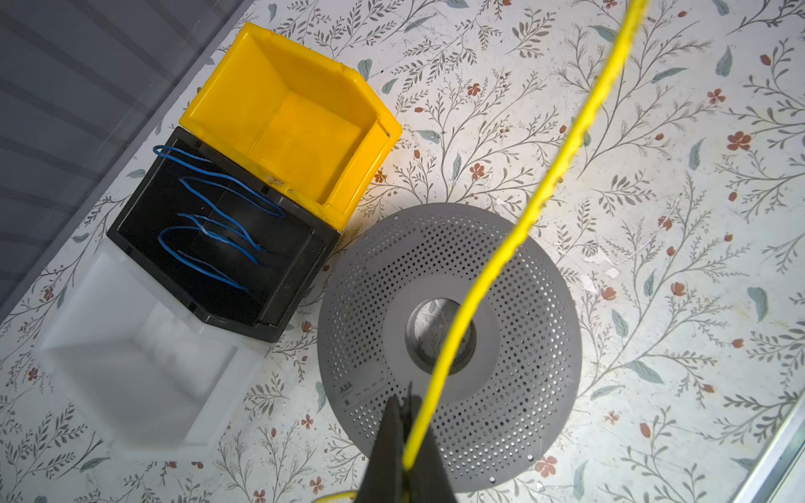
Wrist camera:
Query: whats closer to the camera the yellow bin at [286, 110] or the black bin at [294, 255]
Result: That's the black bin.
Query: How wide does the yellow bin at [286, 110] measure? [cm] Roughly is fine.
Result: Approximately 12 cm.
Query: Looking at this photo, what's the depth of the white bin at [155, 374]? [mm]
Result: I'd say 309 mm.
